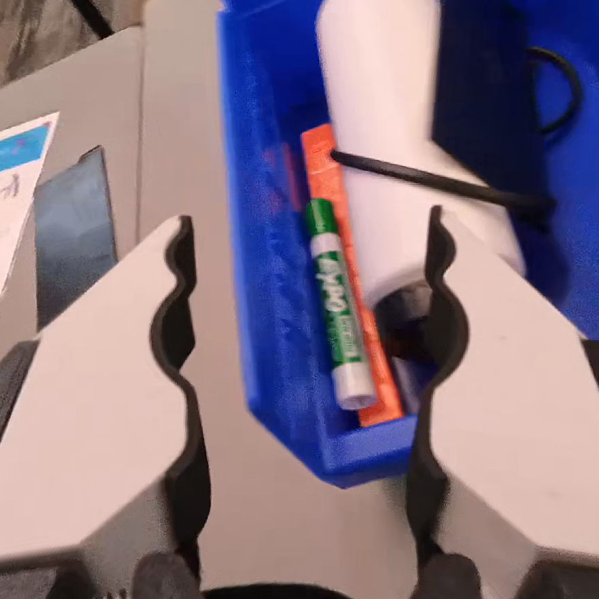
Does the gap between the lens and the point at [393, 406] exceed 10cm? Yes.
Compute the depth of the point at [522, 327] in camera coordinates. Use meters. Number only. 0.093
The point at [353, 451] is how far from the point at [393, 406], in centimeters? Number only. 4.1
